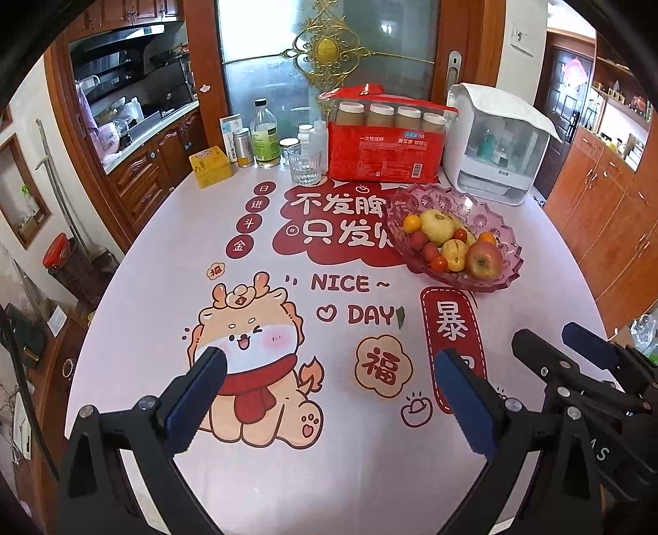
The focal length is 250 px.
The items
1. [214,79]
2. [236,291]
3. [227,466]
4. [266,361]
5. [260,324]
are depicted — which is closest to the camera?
[227,466]

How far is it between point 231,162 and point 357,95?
16.79 inches

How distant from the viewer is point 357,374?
31.2 centimetres

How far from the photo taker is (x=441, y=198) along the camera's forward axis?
0.472 metres

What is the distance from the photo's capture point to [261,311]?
371 millimetres

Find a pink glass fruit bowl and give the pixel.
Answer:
(502, 230)

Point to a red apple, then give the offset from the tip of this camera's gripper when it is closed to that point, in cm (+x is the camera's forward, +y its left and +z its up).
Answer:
[485, 260], offset (19.9, -24.0, 6.2)

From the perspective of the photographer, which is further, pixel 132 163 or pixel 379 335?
pixel 132 163

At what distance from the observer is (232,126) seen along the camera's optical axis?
1.983 feet

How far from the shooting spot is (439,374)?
103mm

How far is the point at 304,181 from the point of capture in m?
0.576

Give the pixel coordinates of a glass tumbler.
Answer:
(304, 164)

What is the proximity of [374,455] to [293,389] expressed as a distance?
0.134 metres

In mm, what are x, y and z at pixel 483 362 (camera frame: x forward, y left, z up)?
(310, -233, -125)

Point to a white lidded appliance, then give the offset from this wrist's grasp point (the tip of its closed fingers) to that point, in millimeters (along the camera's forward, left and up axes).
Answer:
(498, 144), offset (317, -416, 363)

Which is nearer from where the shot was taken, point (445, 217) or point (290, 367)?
point (290, 367)

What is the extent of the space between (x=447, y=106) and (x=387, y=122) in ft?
0.554

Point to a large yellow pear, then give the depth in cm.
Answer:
(438, 225), 40.5 cm

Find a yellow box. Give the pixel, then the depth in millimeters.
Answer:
(210,165), 587 millimeters

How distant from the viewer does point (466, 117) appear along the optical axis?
425mm

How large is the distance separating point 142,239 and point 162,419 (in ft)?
1.944

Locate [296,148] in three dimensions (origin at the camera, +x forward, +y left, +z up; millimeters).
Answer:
(612, 83, 350)

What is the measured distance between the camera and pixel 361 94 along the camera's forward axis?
0.436 metres
